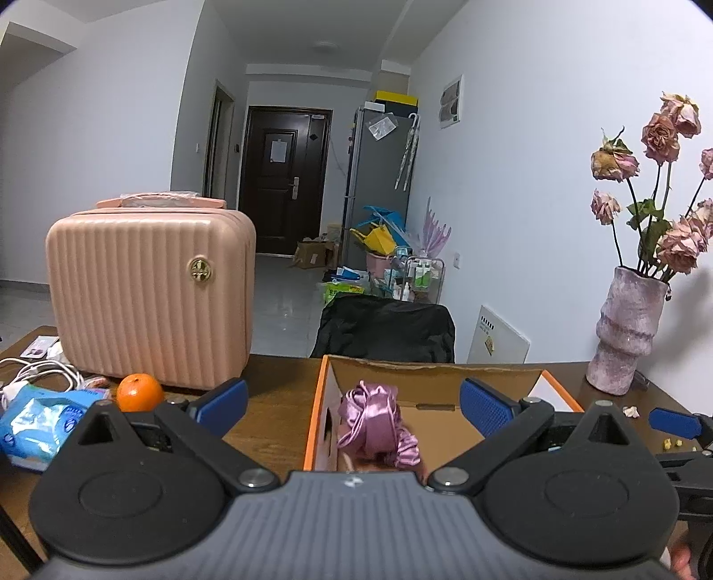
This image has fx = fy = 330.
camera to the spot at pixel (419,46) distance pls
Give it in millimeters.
Looking through the camera, the spot at pixel (419,46) is about 2494 millimeters away.

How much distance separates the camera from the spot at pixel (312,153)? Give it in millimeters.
The spot at pixel (312,153) has a depth from the camera of 4326 millimeters.

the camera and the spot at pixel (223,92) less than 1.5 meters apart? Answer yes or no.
no

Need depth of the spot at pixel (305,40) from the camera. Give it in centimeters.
The z-distance from the camera to the spot at pixel (305,40) is 285.5 centimeters.

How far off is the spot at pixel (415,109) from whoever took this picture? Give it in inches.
The distance between the lens and the spot at pixel (415,109) is 107.1 inches.

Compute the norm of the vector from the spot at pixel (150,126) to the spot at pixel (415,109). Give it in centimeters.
The spot at pixel (150,126) and the spot at pixel (415,109) sit about 232.7 centimeters from each other.

